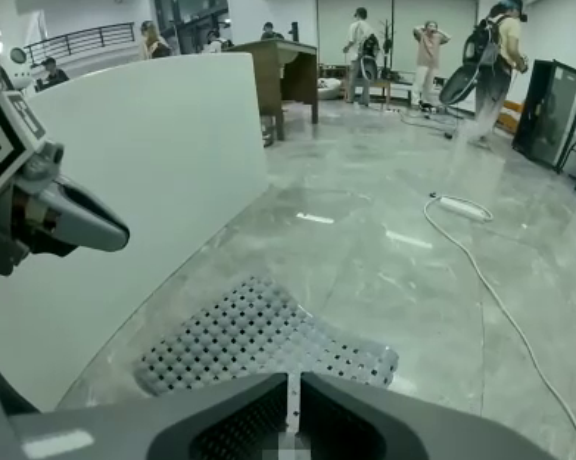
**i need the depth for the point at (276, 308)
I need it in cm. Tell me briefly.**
In this image, the depth of the point at (276, 308) is roughly 47.1 centimetres.

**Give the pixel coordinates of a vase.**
This photo doesn't show any vase.

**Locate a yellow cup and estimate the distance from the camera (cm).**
I don't see any yellow cup in this image.

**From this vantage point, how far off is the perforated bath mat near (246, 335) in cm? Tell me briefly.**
The camera is separated from the perforated bath mat near (246, 335) by 42.5 centimetres.

